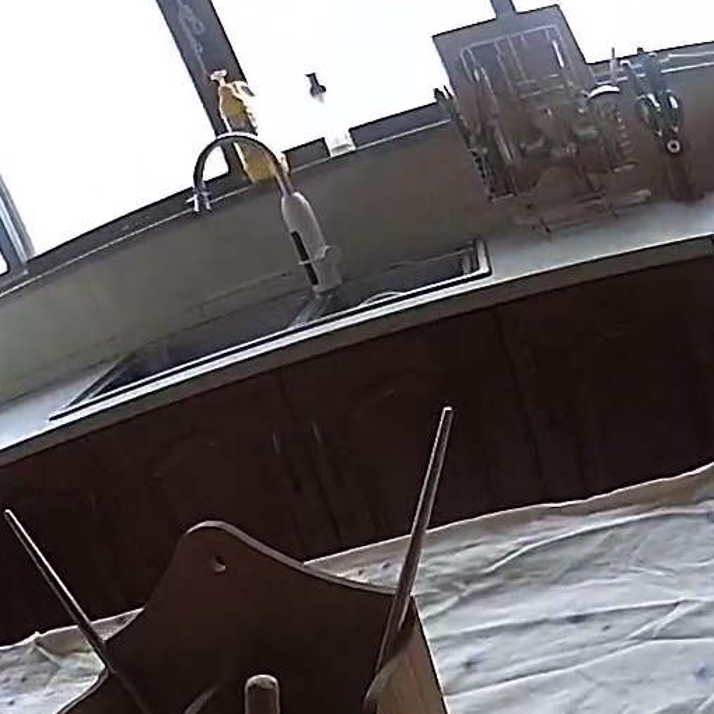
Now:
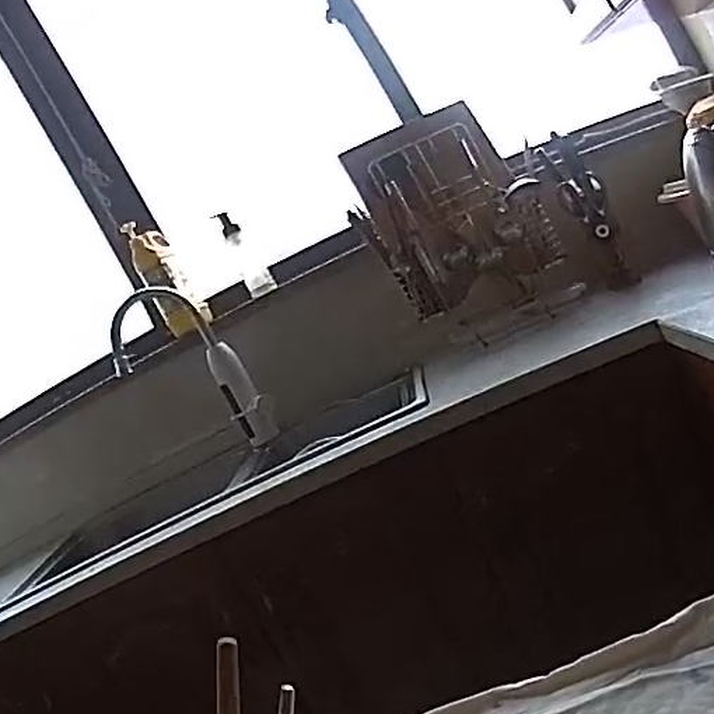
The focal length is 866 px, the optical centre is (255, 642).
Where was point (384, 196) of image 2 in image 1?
[471, 80]
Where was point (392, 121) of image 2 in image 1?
[487, 12]
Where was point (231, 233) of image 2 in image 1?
[317, 92]
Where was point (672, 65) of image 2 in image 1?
out of view
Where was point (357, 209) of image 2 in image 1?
[444, 88]
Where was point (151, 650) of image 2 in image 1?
[201, 466]
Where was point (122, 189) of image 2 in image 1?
[215, 38]
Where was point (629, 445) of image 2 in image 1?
[671, 343]
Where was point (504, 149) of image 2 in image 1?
[591, 55]
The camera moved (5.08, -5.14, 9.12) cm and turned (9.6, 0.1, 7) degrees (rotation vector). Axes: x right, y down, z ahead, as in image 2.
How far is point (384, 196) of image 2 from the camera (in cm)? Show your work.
In image 1: (471, 80)
Lens distortion: too large to triangulate
Depth ≈ 134.0 cm
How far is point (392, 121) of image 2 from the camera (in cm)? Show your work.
In image 1: (487, 12)
Lens distortion: too large to triangulate
Depth ≈ 157.9 cm
